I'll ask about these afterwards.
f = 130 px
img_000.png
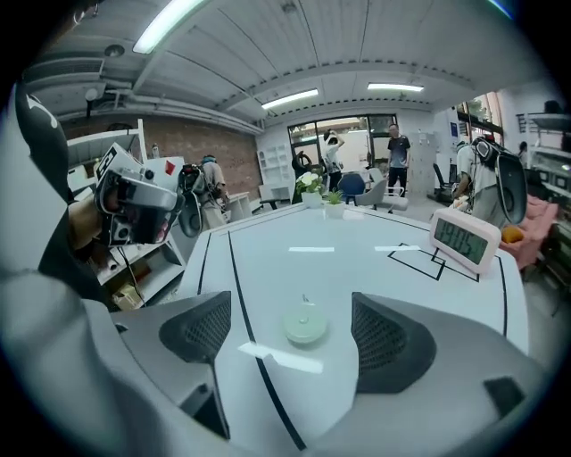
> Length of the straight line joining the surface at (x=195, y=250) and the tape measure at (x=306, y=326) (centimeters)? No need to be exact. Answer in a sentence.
The distance is about 40cm.
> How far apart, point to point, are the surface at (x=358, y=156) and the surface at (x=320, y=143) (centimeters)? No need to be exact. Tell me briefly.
approx 132cm
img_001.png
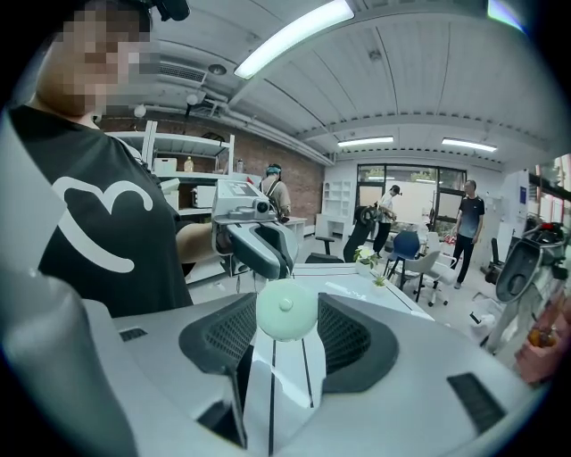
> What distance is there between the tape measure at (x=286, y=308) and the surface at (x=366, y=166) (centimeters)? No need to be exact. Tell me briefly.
About 513cm.
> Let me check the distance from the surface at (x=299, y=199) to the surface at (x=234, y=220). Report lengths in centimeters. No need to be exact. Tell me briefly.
Around 374cm, point to point.
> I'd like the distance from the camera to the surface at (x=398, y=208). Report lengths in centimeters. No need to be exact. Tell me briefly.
332cm from the camera.
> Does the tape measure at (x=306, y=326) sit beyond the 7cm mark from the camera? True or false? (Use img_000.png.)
true
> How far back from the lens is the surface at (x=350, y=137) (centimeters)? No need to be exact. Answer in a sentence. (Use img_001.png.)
The camera is 293cm from the surface at (x=350, y=137).
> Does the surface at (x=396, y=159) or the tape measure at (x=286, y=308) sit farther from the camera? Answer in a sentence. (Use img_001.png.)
The surface at (x=396, y=159) is farther.
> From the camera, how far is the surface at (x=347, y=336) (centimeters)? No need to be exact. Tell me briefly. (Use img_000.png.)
Estimated at 11cm.
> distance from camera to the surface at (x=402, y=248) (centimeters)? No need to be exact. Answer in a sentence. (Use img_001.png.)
I'd estimate 172cm.
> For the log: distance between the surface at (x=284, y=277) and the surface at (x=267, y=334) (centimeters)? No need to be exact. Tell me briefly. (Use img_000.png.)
10cm
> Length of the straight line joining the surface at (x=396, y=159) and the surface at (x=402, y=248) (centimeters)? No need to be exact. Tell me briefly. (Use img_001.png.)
~323cm
